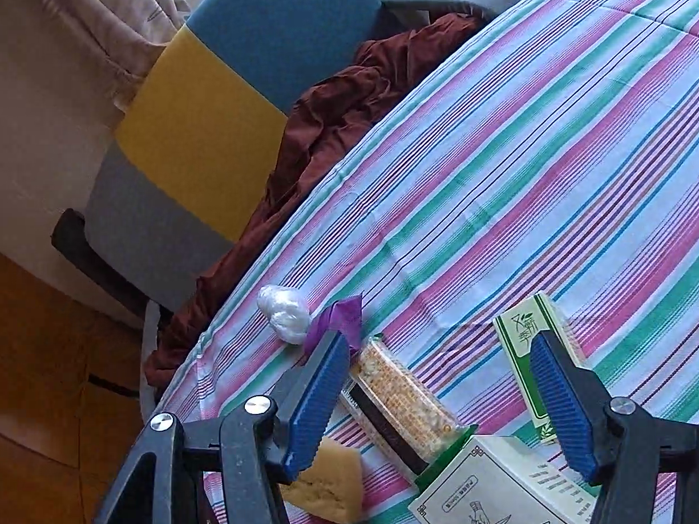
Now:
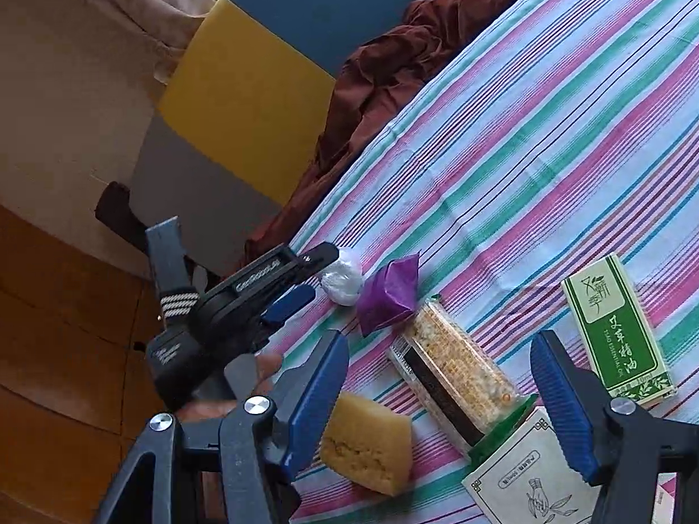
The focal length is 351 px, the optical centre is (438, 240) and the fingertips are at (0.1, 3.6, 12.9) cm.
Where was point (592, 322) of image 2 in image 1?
[522, 356]
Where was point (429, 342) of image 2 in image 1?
[373, 379]
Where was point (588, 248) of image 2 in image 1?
[520, 286]
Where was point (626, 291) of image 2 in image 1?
[553, 326]
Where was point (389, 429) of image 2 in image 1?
[341, 461]
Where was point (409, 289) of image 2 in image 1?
[354, 328]
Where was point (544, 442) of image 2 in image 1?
[481, 467]
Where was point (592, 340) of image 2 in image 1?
[522, 373]
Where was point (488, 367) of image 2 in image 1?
[429, 401]
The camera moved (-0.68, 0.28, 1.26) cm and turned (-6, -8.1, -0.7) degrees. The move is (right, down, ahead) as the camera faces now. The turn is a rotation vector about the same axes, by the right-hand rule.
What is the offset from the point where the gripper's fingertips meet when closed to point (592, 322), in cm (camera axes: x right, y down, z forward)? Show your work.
Same point in image 1: (522, 356)
Lens distortion: too large to triangulate
Estimated depth ≈ 14.3 cm
Right of the camera ≈ 6.8 cm
Down from the camera ≈ 3.6 cm
From the fingertips = (right, down, depth) − fingertips = (6.8, 3.6, 14.3) − (0.1, 3.6, 12.9) = (6.7, 0.0, 1.4) cm
Between the fingers? no
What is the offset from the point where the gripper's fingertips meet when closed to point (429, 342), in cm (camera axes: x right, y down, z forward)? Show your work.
Same point in image 1: (373, 379)
Lens distortion: small
Without the rotation = (373, 379) rotated by (6, 8.1, 0.7) degrees = (423, 336)
Disparity in x = 423 − 429 = -6 px, too small to triangulate
Estimated depth ≈ 21.4 cm
Right of the camera ≈ -0.5 cm
Down from the camera ≈ 6.4 cm
From the fingertips = (right, down, depth) − fingertips = (-0.5, 6.4, 21.4) − (0.1, 3.6, 12.9) = (-0.6, 2.8, 8.5) cm
Between the fingers? no
